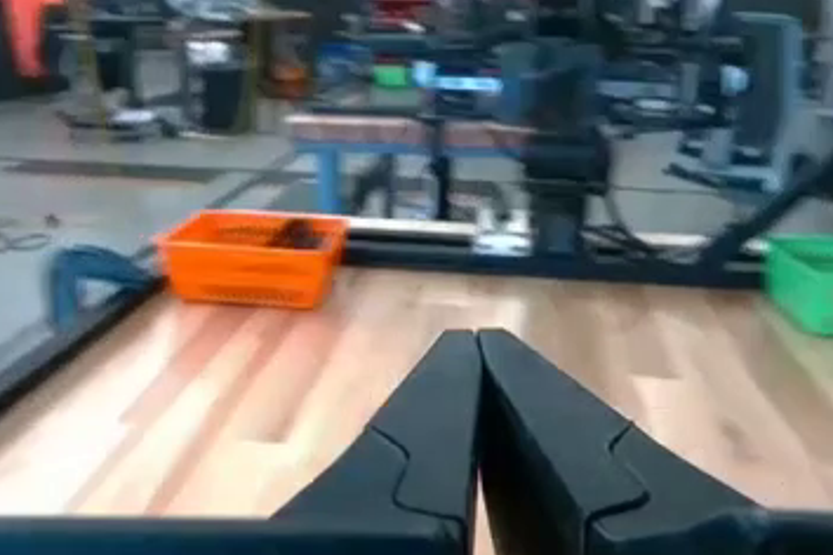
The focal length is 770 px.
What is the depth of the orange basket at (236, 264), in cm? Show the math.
Physical span ≈ 14.9 cm
Opposite edges: (160, 252), (334, 263)
Span in pixels = sqrt((334 - 160)^2 + (263 - 252)^2) = 174 px
Distance = focal length * physical span / span in pixels = 770 * 14.9 / 174 = 65.9 cm
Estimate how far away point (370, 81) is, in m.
2.310
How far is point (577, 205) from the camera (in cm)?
74.4
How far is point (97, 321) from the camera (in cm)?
60.1
